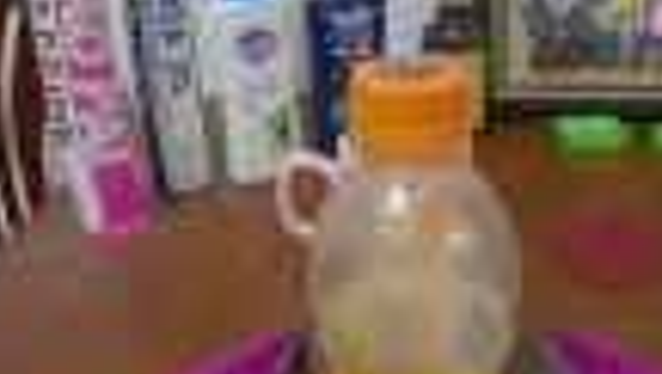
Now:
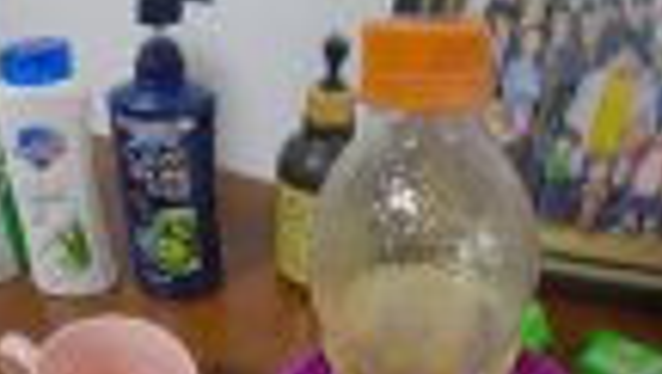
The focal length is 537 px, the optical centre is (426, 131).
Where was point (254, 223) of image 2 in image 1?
hidden
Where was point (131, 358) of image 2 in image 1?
hidden
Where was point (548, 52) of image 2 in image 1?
out of view
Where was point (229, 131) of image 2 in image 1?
hidden
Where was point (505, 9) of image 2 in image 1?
out of view
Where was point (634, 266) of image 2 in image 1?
out of view
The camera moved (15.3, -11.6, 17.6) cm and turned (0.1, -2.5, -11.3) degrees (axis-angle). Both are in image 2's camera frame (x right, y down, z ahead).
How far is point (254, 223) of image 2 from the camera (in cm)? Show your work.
In image 1: hidden, so can't triangulate
Depth ≈ 51.3 cm
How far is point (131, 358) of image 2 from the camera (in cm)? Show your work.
In image 1: hidden, so can't triangulate
Depth ≈ 24.8 cm
